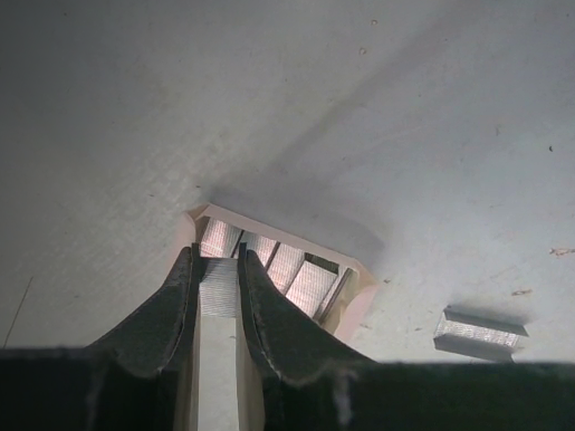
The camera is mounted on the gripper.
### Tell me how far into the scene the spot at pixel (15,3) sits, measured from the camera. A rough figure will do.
15cm

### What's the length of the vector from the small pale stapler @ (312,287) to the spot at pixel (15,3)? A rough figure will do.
14cm

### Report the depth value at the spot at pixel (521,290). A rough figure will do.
17cm

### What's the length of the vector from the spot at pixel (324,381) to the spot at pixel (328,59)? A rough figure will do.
13cm

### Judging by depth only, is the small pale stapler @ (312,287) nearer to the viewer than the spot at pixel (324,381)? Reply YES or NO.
NO

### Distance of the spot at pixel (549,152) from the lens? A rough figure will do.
15cm

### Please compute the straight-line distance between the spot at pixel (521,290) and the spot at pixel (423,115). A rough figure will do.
7cm

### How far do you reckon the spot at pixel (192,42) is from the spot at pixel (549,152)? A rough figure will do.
11cm

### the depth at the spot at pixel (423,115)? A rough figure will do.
15cm

